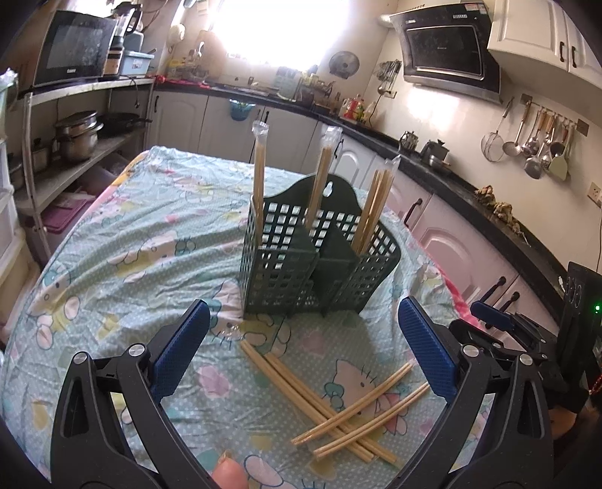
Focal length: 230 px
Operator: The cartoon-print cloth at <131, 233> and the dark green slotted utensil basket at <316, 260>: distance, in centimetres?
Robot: ~27.7 centimetres
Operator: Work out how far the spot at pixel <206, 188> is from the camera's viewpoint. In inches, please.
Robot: The depth is 18.3 inches.
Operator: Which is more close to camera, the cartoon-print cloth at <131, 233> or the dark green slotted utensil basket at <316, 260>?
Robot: Pretty sure it's the dark green slotted utensil basket.
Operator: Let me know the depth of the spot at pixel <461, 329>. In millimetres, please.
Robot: Somewhere near 148 millimetres.
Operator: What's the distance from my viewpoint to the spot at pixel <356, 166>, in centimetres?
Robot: Its depth is about 110.2 centimetres.
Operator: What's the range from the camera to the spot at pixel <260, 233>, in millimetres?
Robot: I'd estimate 248 millimetres.
